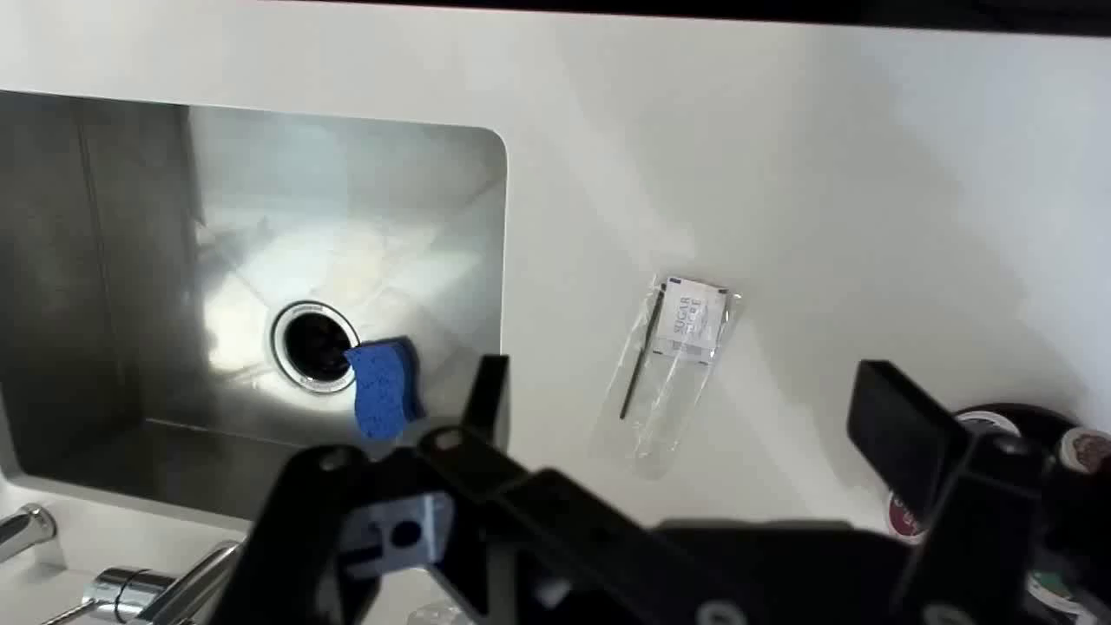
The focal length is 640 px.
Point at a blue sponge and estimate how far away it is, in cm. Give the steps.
Pixel: (382, 391)
Opposite edges: (355, 395), (416, 385)
Span in pixels = sqrt((416 - 355)**2 + (395 - 385)**2) = 62 px
True span ~ 7.4 cm
Distance from the camera = focal length * true span / span in pixels = 640 * 7.4 / 62 = 76.4 cm
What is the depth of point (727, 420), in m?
0.505
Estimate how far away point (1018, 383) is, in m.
0.450
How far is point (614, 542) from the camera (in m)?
0.083
